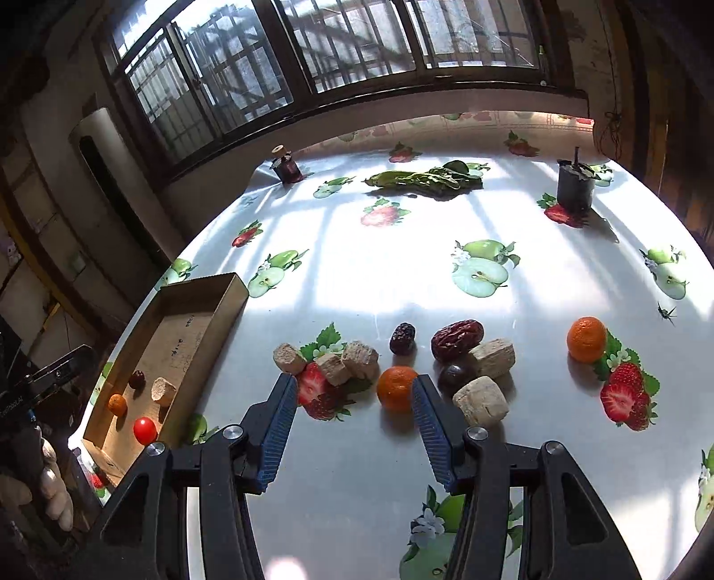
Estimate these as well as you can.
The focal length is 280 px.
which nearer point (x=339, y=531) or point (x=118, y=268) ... point (x=339, y=531)
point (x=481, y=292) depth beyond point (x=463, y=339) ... 50 mm
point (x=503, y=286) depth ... 232 mm
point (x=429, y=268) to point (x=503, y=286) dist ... 80 mm
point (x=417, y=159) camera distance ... 496 mm
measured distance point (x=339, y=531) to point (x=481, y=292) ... 232 mm
